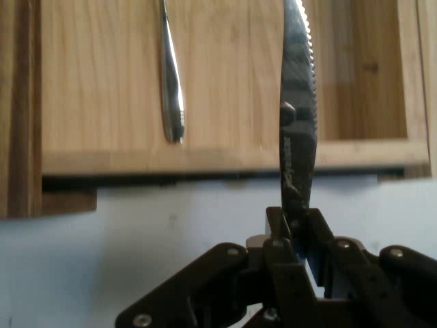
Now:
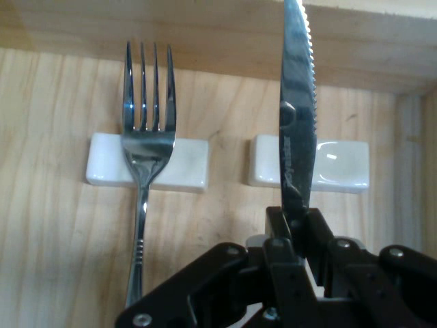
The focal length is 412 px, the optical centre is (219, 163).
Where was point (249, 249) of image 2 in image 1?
on the gripper
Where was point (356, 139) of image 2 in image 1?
out of view
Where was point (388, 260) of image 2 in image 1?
on the gripper
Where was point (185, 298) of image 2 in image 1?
on the gripper
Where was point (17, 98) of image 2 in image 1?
out of view
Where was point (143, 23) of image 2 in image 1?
out of view
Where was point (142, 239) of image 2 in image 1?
[165, 10]
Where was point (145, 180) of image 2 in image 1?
out of view
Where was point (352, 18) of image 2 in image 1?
out of view
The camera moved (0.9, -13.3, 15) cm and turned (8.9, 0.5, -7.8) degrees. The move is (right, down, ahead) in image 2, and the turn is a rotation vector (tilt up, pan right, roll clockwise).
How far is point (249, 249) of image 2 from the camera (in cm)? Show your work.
Same point in image 1: it moves with the camera, so can't triangulate
Depth by eye ~ 14.6 cm
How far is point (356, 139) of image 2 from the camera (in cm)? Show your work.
Same point in image 1: out of view, so can't triangulate
Depth by eye ~ 28.3 cm
